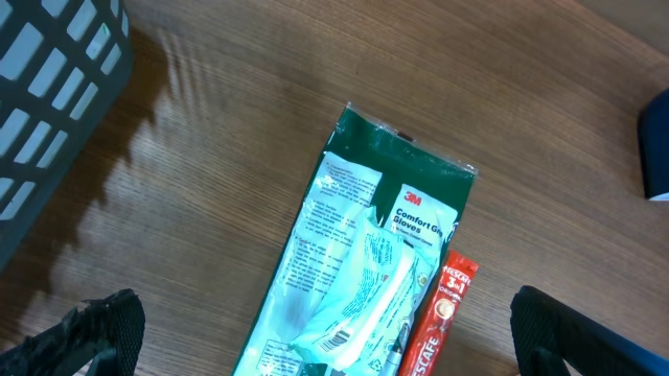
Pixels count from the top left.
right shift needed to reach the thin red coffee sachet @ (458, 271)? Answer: yep
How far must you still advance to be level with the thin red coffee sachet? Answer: 17.0cm
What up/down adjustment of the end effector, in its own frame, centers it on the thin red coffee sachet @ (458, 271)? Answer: down: 12.8cm
